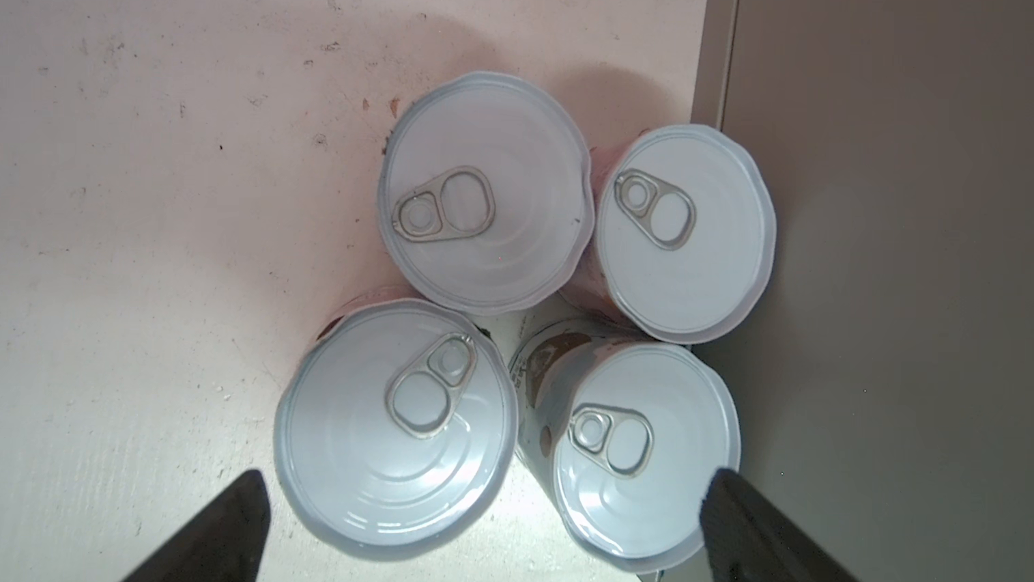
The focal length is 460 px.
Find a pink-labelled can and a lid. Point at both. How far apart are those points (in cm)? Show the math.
Pink-labelled can: at (672, 270), depth ≈ 16.7 cm
Lid: at (486, 193), depth ≈ 15.0 cm
Offset in the image plane ≈ 7.2 cm
Depth offset = 16.7 − 15.0 = 1.7 cm
Straight-line distance = √(offset in the image plane² + depth offset²) = √(7.2² + 1.7²) = 7.4 cm
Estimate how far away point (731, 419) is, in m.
0.168
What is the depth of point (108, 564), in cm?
17.6
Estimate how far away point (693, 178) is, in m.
0.169
